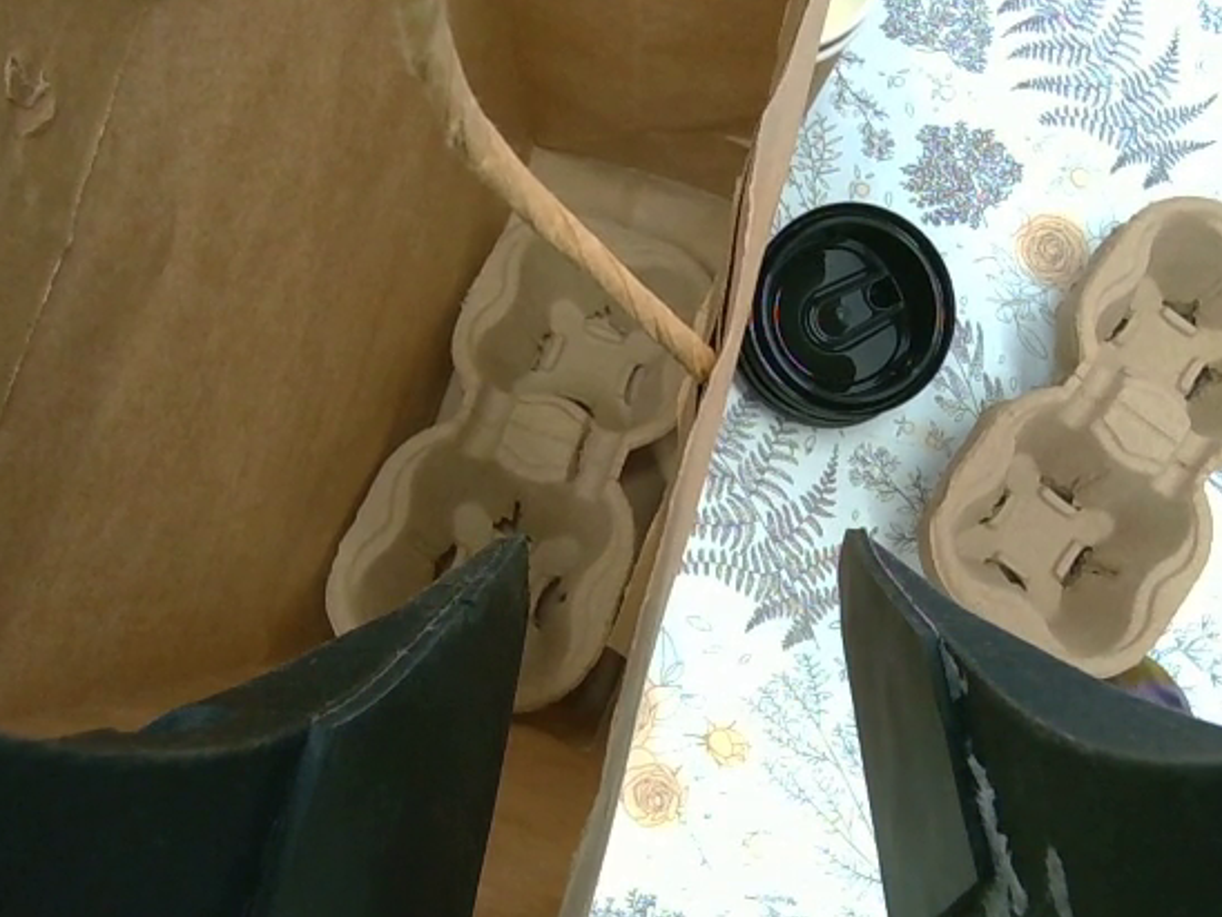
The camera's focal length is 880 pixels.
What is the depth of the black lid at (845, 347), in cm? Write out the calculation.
Actual size ≈ 9.5 cm
Edges: (826, 425), (880, 209)
Size in pixels = √((880 − 826)² + (425 − 209)²) = 223 px
Distance = focal length × actual size ÷ size in pixels = 880 × 9.5 ÷ 223 = 37.5 cm
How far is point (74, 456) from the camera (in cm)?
17.1
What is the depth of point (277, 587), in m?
0.29
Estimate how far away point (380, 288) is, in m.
0.28
